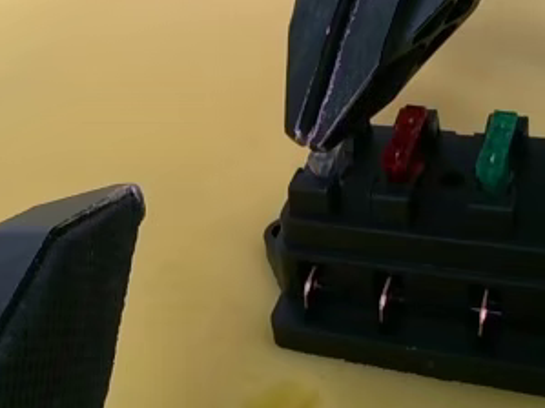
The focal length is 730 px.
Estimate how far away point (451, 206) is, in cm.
13.6
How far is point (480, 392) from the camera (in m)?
0.132
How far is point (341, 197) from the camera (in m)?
0.144
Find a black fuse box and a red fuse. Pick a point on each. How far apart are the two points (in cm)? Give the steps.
Black fuse box: at (418, 263), depth ≈ 13.7 cm
Red fuse: at (401, 161), depth ≈ 13.8 cm
Difference across the image ≈ 1.9 cm
Depth difference = 13.8 - 13.7 = 0.1 cm
Total distance = √(difference across the image² + depth difference²) = √(1.9² + 0.1²) = 1.9 cm
